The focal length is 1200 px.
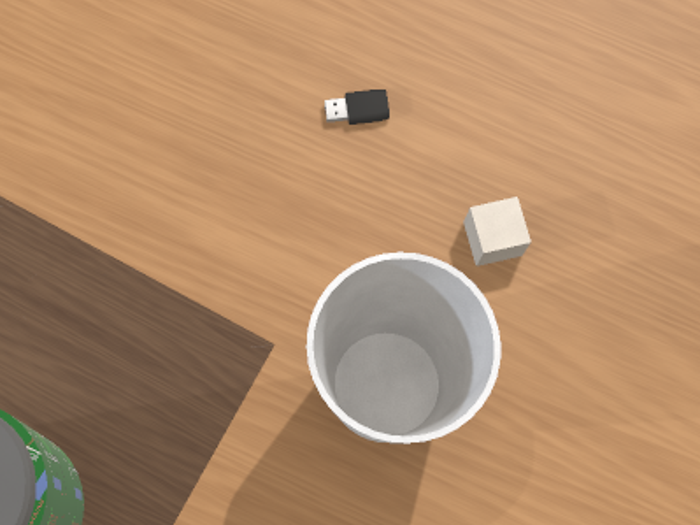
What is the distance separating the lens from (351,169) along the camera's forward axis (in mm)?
674

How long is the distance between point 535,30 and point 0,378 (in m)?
0.359

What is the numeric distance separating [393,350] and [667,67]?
230 millimetres

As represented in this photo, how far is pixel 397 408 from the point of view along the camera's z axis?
0.635 m

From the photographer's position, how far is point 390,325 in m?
0.634

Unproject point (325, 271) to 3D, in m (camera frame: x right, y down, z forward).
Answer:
(-0.013, 0.005, 0.657)

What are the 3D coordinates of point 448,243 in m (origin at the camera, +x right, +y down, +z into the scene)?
(0.054, -0.011, 0.665)

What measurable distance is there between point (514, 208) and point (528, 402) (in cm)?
10.3

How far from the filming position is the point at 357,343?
25.32 inches

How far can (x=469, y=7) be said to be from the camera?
2.308 ft

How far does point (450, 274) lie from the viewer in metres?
0.553

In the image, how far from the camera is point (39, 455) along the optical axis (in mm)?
521

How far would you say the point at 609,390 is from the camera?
0.647 m

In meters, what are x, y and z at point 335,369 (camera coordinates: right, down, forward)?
(-0.007, 0.057, 0.636)

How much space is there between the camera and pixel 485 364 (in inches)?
21.83
